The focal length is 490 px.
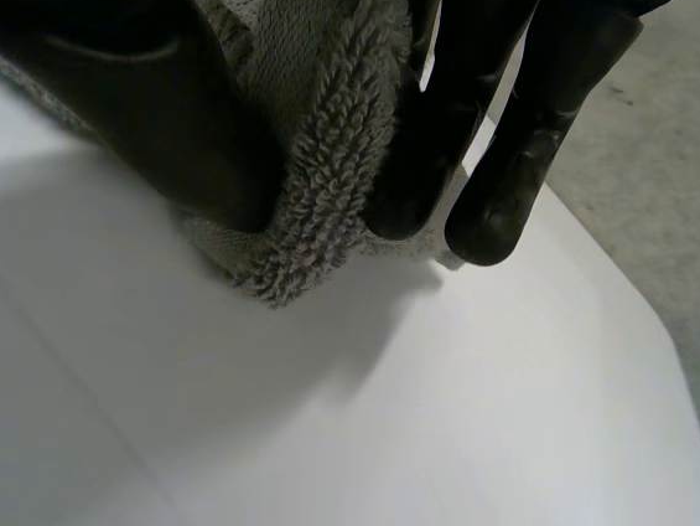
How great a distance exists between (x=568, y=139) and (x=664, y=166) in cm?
9.7

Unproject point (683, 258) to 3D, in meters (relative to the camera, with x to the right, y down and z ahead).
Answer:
(0.353, -0.005, 0.527)

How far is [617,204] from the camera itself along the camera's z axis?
0.536 m

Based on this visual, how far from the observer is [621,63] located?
494 millimetres

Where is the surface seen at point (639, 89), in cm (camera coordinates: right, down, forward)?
(28.9, -17.2, 49.4)

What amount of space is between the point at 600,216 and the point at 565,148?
3.34 inches

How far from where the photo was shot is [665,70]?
0.481 m

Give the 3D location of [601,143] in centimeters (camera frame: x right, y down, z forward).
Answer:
(26.5, -12.6, 52.3)

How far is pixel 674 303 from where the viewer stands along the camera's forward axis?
544mm

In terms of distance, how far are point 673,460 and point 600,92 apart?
0.358 m

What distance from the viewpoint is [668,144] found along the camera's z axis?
50.0 cm

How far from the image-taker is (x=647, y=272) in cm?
54.5

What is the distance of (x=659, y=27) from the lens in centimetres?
47.2

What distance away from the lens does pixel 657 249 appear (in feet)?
1.753

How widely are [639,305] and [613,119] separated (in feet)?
0.635

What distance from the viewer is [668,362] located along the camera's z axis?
0.451m
